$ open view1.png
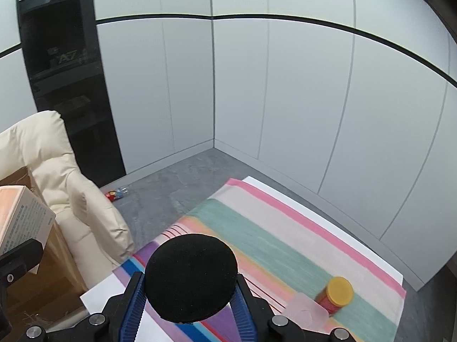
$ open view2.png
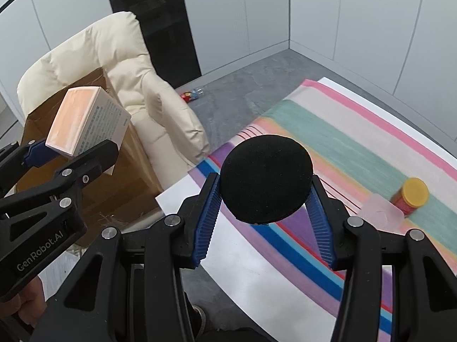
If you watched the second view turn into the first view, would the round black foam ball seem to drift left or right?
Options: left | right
left
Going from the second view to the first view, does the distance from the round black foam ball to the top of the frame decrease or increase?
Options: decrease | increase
increase
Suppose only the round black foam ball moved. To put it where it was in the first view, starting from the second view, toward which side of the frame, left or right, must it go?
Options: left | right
left
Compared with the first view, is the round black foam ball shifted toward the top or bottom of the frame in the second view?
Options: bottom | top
top
